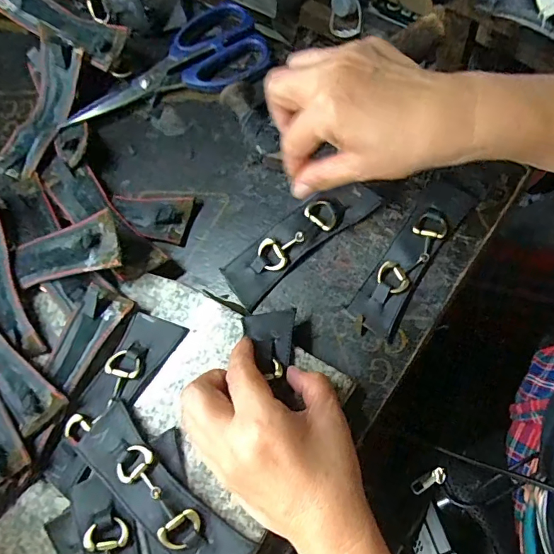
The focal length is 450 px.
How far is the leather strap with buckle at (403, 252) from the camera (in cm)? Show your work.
Edge pixels: (454, 185), (362, 335)
Actual size ≈ 13.4 cm
Size in the image = sqrt((454 - 362)^2 + (335 - 185)^2) = 176 px
Distance = focal length * actual size / size in the image = 450 * 13.4 / 176 = 34.3 cm
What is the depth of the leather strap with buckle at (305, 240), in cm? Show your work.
Edge pixels: (233, 293), (364, 186)
Actual size ≈ 13.1 cm
Size in the image = sqrt((364 - 233)^2 + (293 - 186)^2) = 169 px
Distance = focal length * actual size / size in the image = 450 * 13.1 / 169 = 34.9 cm
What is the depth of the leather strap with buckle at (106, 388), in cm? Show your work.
Edge pixels: (163, 320), (47, 480)
Actual size ≈ 13.8 cm
Size in the image = sqrt((163 - 47)^2 + (480 - 320)^2) = 198 px
Distance = focal length * actual size / size in the image = 450 * 13.8 / 198 = 31.4 cm
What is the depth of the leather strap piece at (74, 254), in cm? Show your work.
Edge pixels: (14, 261), (118, 237)
Actual size ≈ 7.8 cm
Size in the image = sqrt((118 - 14)^2 + (261 - 237)^2) = 107 px
Distance = focal length * actual size / size in the image = 450 * 7.8 / 107 = 32.8 cm
